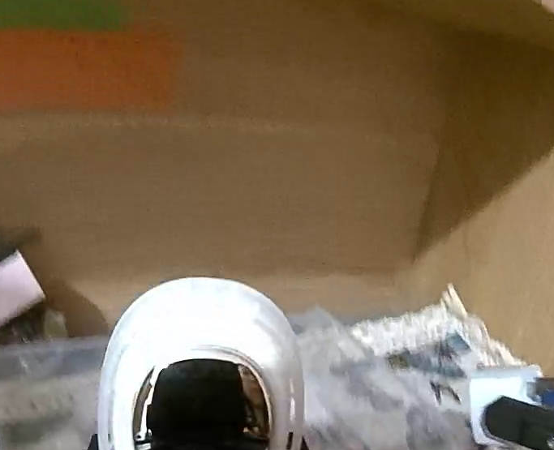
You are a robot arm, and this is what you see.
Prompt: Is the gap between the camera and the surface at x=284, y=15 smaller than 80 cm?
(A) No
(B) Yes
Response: B

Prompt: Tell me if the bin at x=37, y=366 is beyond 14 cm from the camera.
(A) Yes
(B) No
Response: A

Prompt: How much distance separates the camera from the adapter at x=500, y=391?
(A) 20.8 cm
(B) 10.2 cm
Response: A

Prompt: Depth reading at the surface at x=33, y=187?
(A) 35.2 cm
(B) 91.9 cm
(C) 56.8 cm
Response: A

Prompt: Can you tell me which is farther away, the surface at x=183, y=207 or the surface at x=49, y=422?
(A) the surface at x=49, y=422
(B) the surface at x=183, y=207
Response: B

